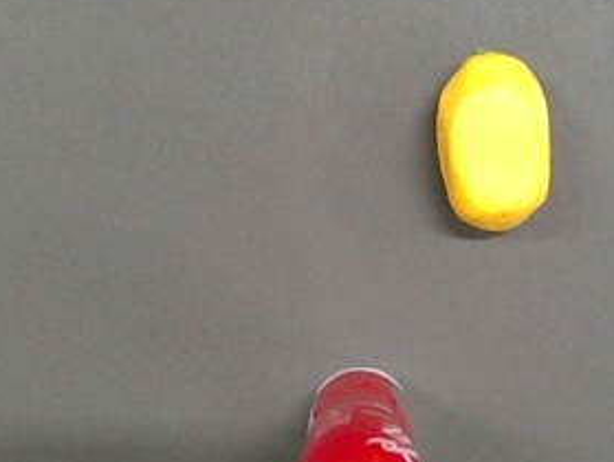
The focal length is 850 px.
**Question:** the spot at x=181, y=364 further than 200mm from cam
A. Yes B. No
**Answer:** A

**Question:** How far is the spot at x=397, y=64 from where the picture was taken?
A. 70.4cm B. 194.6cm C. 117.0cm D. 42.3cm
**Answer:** D

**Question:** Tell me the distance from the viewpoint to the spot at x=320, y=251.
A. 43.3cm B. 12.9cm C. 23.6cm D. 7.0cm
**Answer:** A

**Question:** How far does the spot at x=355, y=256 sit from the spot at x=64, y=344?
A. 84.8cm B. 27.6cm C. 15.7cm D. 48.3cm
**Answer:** C

